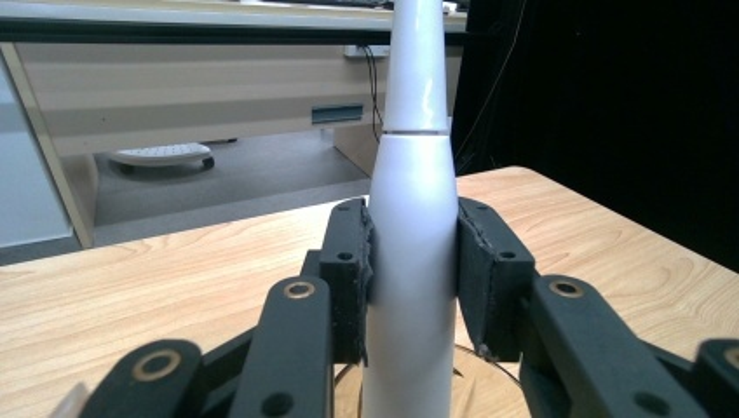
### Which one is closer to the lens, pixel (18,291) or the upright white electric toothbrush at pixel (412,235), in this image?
the upright white electric toothbrush at pixel (412,235)

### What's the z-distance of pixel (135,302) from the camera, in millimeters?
281 millimeters

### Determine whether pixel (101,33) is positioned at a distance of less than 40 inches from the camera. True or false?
true

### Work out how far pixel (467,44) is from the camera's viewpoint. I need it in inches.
47.8 inches

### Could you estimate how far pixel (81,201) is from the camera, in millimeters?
1198 millimeters

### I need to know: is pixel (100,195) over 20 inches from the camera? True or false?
true

